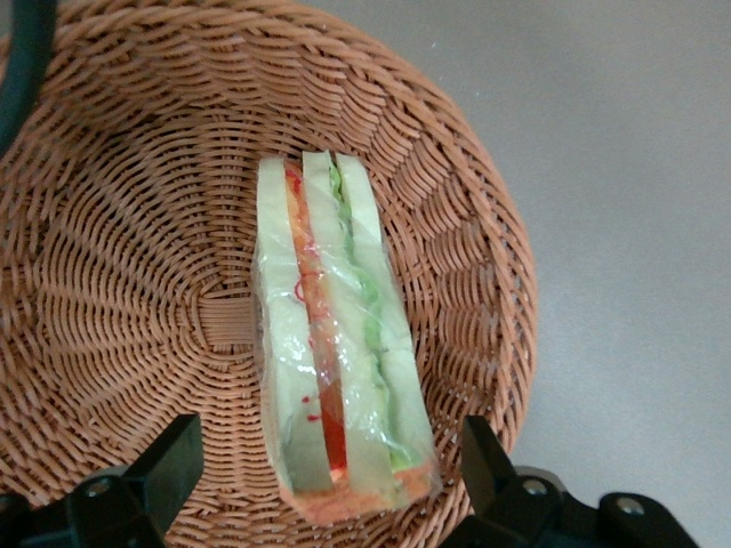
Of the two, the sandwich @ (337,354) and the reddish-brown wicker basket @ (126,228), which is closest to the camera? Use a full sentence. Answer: Between the reddish-brown wicker basket @ (126,228) and the sandwich @ (337,354), the nearer to the camera turns out to be the sandwich.
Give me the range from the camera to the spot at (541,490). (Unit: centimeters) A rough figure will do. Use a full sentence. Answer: In camera coordinates, the spot at (541,490) has a depth of 10 cm.
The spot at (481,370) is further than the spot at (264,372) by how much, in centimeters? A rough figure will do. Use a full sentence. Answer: With the spot at (264,372) set to zero depth, the spot at (481,370) sits at 4 cm.
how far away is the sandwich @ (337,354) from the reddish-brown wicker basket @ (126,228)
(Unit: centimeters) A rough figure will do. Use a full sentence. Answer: The reddish-brown wicker basket @ (126,228) and the sandwich @ (337,354) are 16 cm apart.
